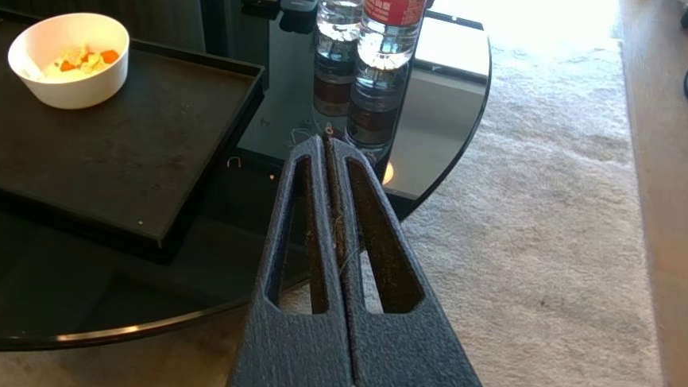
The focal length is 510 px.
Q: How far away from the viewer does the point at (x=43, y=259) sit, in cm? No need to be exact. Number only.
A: 40
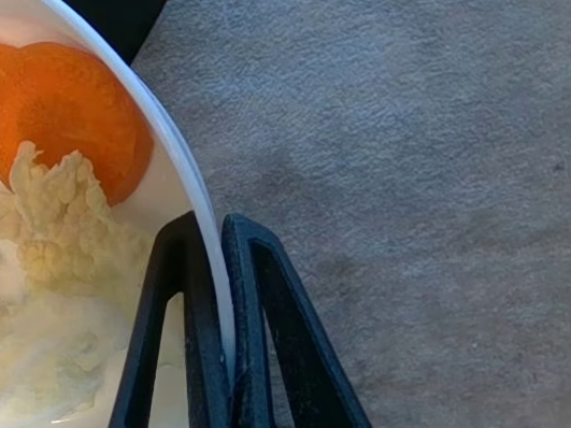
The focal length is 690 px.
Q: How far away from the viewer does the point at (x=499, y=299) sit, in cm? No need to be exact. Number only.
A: 76
